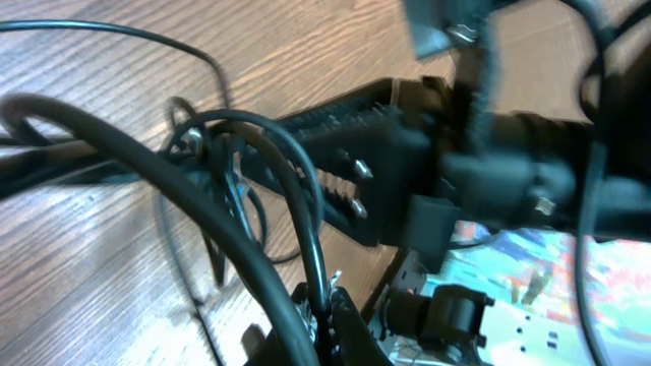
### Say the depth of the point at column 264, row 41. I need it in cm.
That's 42.4 centimeters.

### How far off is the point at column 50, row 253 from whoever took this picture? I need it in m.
It's about 0.266 meters away.

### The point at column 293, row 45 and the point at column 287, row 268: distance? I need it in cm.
About 30.1 centimeters, straight-line.

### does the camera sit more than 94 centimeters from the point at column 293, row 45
No.

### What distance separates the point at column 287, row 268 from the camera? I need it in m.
0.416 meters.

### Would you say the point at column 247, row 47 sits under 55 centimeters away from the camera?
Yes.

